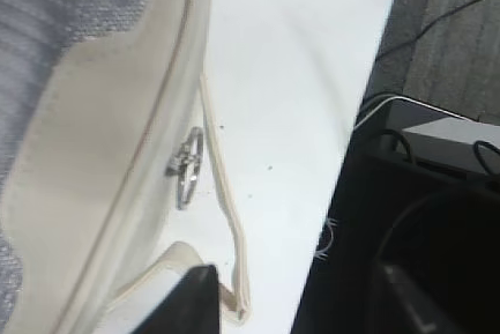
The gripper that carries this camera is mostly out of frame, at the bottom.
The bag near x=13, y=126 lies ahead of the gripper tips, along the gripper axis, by 4.2 cm.
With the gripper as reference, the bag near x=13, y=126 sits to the left.
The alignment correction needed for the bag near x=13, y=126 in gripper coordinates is 7.3 cm left and 2.9 cm up.
